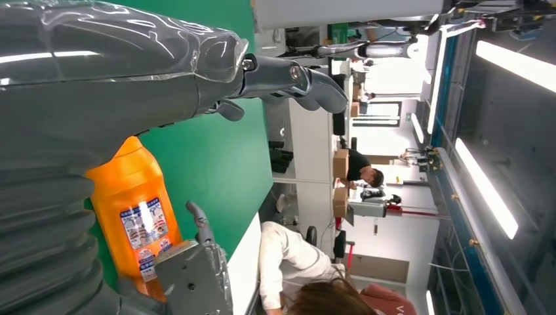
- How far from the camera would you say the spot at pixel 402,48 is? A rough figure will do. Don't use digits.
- one hundred forty centimetres
